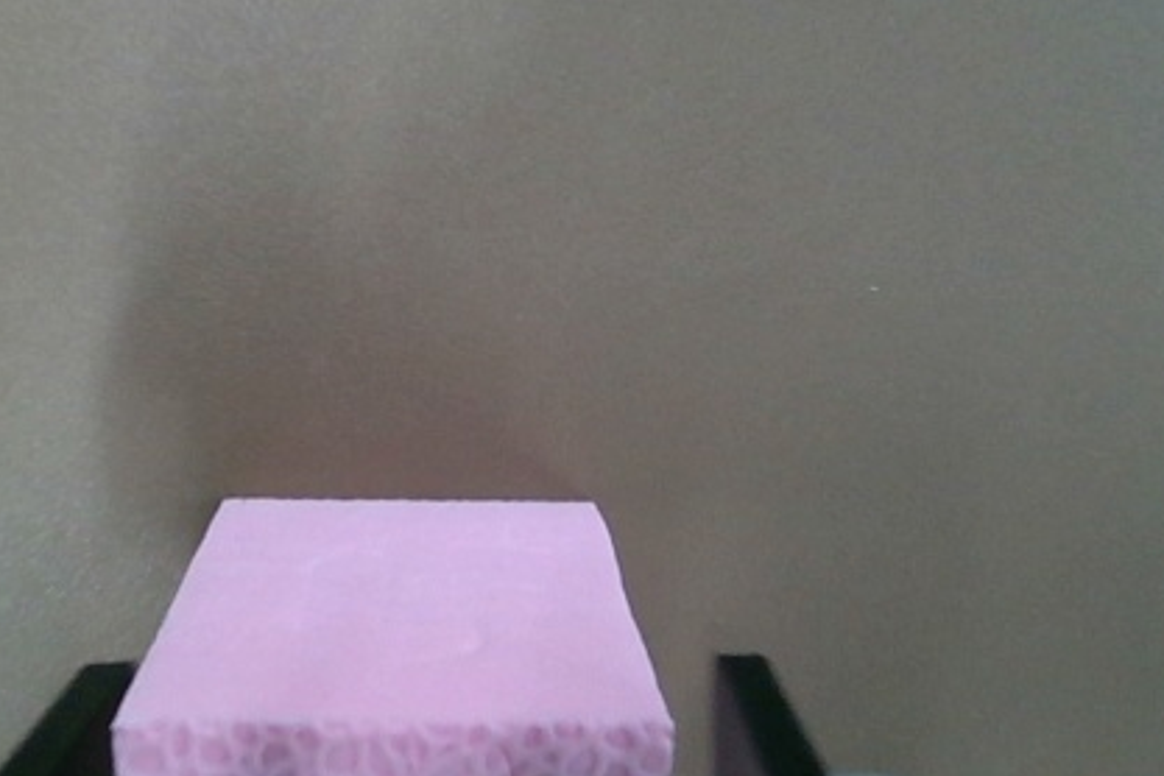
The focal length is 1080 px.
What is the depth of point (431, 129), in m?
0.162
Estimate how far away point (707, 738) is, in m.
0.180
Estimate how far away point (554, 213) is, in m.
0.165
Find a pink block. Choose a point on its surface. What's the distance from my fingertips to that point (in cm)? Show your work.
Where the fingertips would meet: at (427, 685), depth ≈ 16.4 cm
Pink block: at (394, 727), depth ≈ 10.9 cm
Forward = object depth - fingertip depth = 10.9 - 16.4 = -5.5 cm
Right of the fingertips ≈ 0.0 cm
Down from the fingertips ≈ -1.6 cm
Total distance = √(forward² + right² + down²) = √((-5.5)² + 0.0² + (-1.6)²) = 5.7 cm
